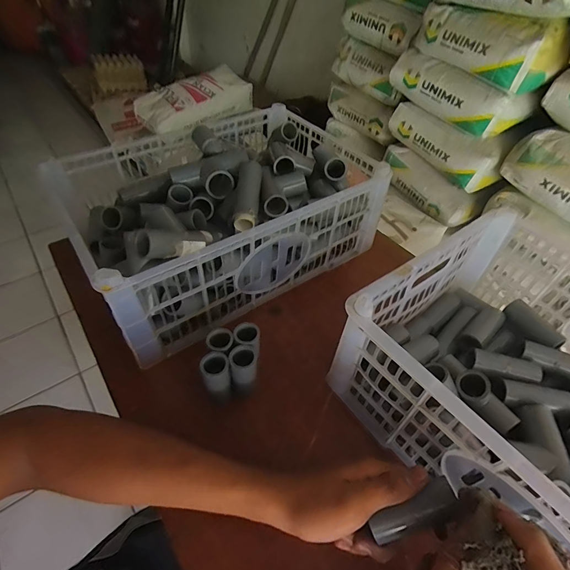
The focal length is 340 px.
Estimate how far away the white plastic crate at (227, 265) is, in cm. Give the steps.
Endpoints: (105, 303), (384, 163)
Physical size ≈ 46.9 cm
Size in the image = √((384 - 105)² + (303 - 163)²) = 312 px
Distance from the camera = focal length · physical size / size in the image = 340 · 46.9 / 312 = 51.1 cm
